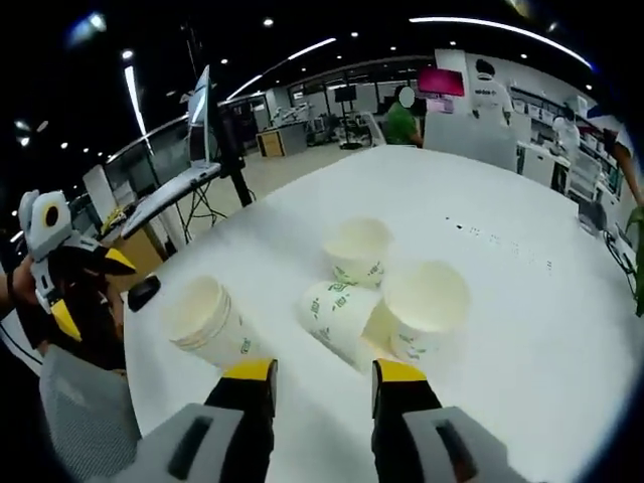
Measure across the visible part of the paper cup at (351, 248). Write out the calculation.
Real span ≈ 6.4 cm
Opposite edges: (326, 242), (385, 257)
Span in the image = √((385 − 326)² + (257 − 242)²) = 61 px
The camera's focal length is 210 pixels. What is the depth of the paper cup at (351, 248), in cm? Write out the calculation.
Depth = focal length × real span / span in the image = 210 × 6.4 / 61 = 22.0 cm
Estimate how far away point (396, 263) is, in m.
0.29
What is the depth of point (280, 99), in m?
4.69
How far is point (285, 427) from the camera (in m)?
0.15
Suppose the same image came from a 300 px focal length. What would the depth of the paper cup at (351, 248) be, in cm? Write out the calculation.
Depth = focal length × real span / span in the image = 300 × 6.4 / 61 = 31.5 cm
